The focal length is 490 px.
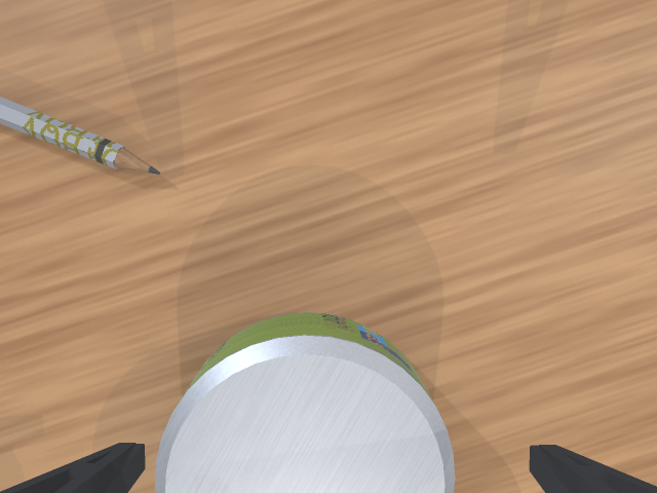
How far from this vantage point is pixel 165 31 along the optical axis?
6.10 inches

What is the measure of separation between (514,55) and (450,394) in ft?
0.378

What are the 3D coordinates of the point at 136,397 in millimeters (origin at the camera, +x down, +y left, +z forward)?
(52, 65, 167)

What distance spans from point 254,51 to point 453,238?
89mm

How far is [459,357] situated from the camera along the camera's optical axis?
0.169 metres

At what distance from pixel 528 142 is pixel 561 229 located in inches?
1.24

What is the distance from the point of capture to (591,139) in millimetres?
163

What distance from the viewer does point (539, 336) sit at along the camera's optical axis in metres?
0.169

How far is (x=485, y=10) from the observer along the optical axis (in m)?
0.157

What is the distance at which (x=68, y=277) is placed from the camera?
162 mm

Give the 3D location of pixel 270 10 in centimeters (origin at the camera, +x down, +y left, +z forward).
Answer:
(-7.5, 1.8, 15.5)

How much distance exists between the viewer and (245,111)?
0.158 meters

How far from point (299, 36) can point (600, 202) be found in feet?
0.373

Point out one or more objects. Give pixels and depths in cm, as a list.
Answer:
- can [306,416]: 13.3 cm

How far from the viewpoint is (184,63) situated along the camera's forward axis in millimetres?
156
